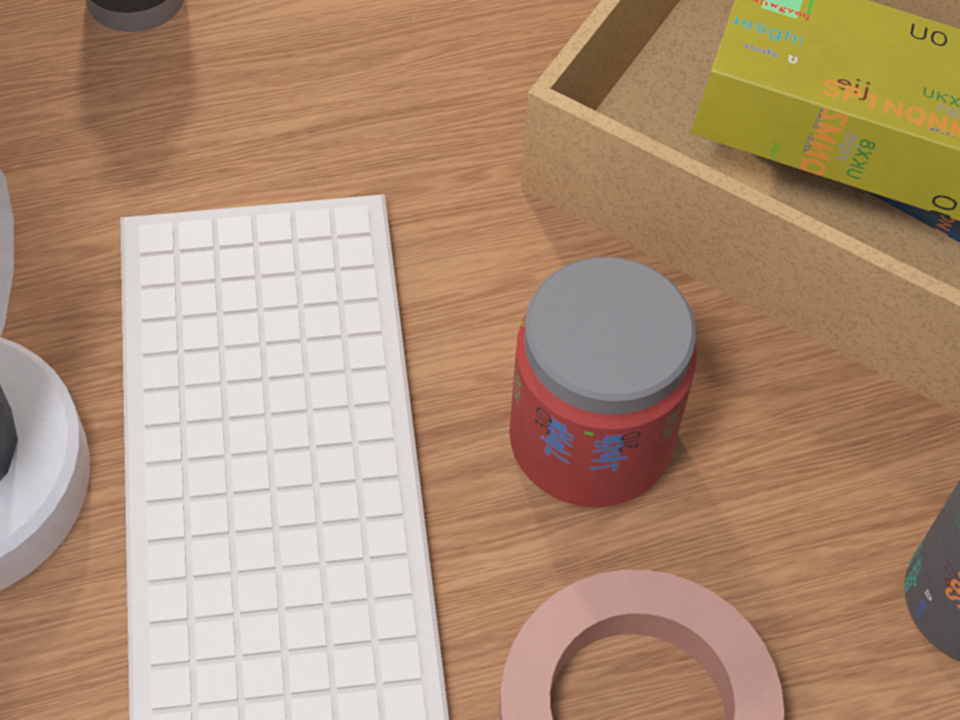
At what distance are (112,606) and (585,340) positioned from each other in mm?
237

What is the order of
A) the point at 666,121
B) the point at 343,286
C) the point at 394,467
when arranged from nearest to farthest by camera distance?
the point at 394,467 < the point at 343,286 < the point at 666,121

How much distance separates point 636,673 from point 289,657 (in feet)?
0.485

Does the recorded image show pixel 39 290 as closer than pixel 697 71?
Yes

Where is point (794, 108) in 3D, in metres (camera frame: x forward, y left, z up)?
(0.733, -0.142, 0.114)

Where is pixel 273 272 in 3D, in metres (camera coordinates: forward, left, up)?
(0.774, 0.099, 0.042)

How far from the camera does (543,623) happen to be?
2.223 feet

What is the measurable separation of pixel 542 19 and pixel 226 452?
0.314m

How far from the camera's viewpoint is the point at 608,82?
84.4cm

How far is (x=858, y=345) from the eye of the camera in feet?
2.512

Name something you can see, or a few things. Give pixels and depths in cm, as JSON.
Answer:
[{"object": "jar", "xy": [601, 381], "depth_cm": 65.1}]

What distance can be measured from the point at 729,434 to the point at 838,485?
55 millimetres

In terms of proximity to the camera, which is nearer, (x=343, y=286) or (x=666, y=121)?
(x=343, y=286)

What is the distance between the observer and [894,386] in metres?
0.769

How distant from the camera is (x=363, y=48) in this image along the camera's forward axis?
34.26 inches

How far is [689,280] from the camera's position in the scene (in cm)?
79.8

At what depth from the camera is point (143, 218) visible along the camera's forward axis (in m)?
0.792

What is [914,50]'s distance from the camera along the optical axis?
2.504 ft
